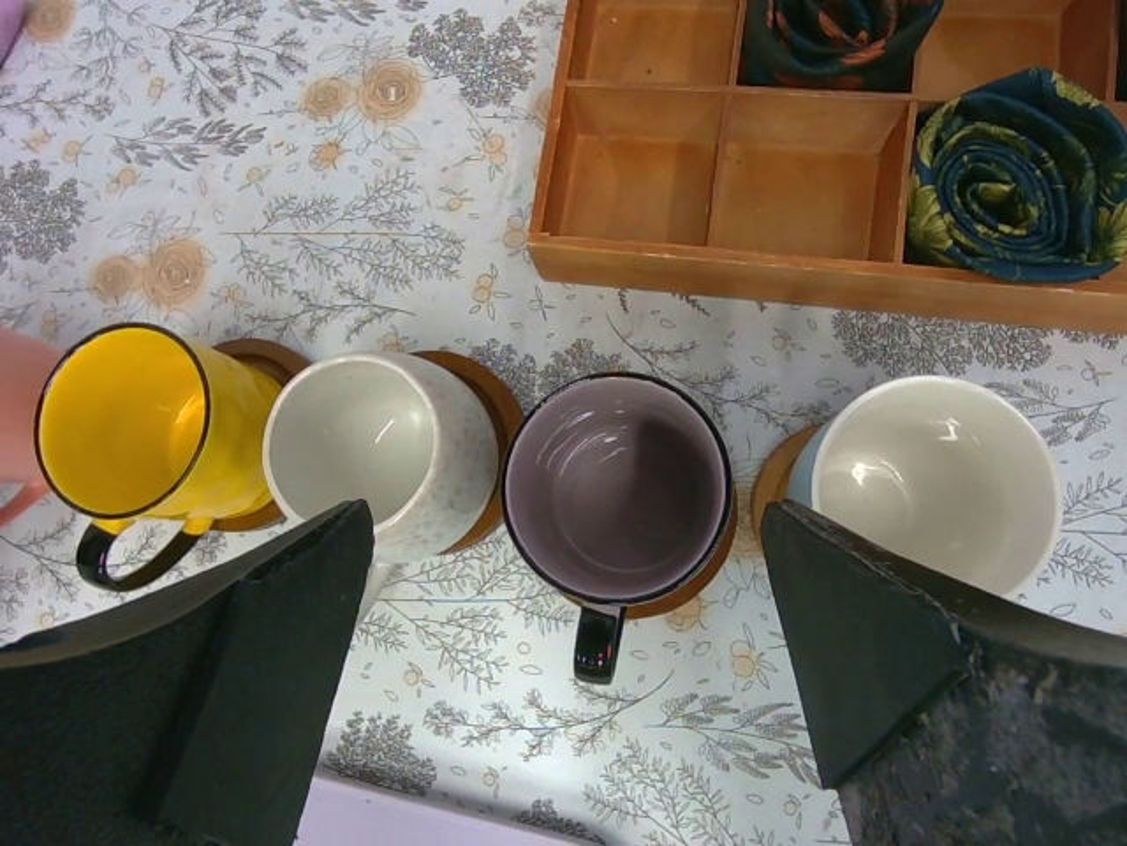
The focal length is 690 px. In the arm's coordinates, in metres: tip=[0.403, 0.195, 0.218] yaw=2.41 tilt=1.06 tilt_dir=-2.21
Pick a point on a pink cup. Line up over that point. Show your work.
Pink cup: at (29, 360)
Spot straight below the gripper: (631, 539)
Error right in the image ≈ -0.307 m
Error up in the image ≈ 0.090 m
Image right, in the arm's axes = (cos(yaw), sin(yaw)) = (cos(2.41), sin(2.41)) = (-0.744, 0.668)
Image up, in the arm's axes = (-sin(yaw), cos(yaw)) = (-0.668, -0.744)
Move = error right × image right + error up × image up = -0.307 × (-0.744, 0.668) + 0.090 × (-0.668, -0.744) = (0.168, -0.272) m
Goal = tip + move = (0.403, 0.195) + (0.168, -0.272) = (0.571, -0.077) m
Length of the move = √(0.168² + (-0.272)²) = 0.320 m
Lined up to begin with (within 0.02 m)? 0.320 ≥ 0.02, so no
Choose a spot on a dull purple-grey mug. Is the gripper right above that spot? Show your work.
Dull purple-grey mug: at (617, 492)
Spot straight below the gripper: (631, 539)
Error right in the image ≈ -0.007 m
Error up in the image ≈ 0.023 m
Image right, in the arm's axes = (cos(yaw), sin(yaw)) = (cos(2.41), sin(2.41)) = (-0.744, 0.668)
Image up, in the arm's axes = (-sin(yaw), cos(yaw)) = (-0.668, -0.744)
Move = error right × image right + error up × image up = -0.007 × (-0.744, 0.668) + 0.023 × (-0.668, -0.744) = (-0.010, -0.022) m
Goal = tip + move = (0.403, 0.195) + (-0.010, -0.022) = (0.393, 0.173) m
Length of the move = √((-0.010)² + (-0.022)²) = 0.024 m
Lined up (within 0.02 m)? 0.024 ≥ 0.02, so no
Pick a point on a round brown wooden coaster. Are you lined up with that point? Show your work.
Round brown wooden coaster: at (495, 395)
Spot straight below the gripper: (631, 539)
Error right in the image ≈ -0.071 m
Error up in the image ≈ 0.075 m
Image right, in the arm's axes = (cos(yaw), sin(yaw)) = (cos(2.41), sin(2.41)) = (-0.744, 0.668)
Image up, in the arm's axes = (-sin(yaw), cos(yaw)) = (-0.668, -0.744)
Move = error right × image right + error up × image up = -0.071 × (-0.744, 0.668) + 0.075 × (-0.668, -0.744) = (0.003, -0.103) m
Goal = tip + move = (0.403, 0.195) + (0.003, -0.103) = (0.406, 0.092) m
Length of the move = √(0.003² + (-0.103)²) = 0.103 m
Lined up (within 0.02 m)? 0.103 ≥ 0.02, so no
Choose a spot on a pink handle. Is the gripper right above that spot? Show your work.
Pink handle: at (32, 492)
Spot straight below the gripper: (631, 539)
Error right in the image ≈ -0.347 m
Error up in the image ≈ 0.026 m
Image right, in the arm's axes = (cos(yaw), sin(yaw)) = (cos(2.41), sin(2.41)) = (-0.744, 0.668)
Image up, in the arm's axes = (-sin(yaw), cos(yaw)) = (-0.668, -0.744)
Move = error right × image right + error up × image up = -0.347 × (-0.744, 0.668) + 0.026 × (-0.668, -0.744) = (0.241, -0.251) m
Goal = tip + move = (0.403, 0.195) + (0.241, -0.251) = (0.644, -0.056) m
Length of the move = √(0.241² + (-0.251)²) = 0.348 m
Lined up (within 0.02 m)? 0.348 ≥ 0.02, so no
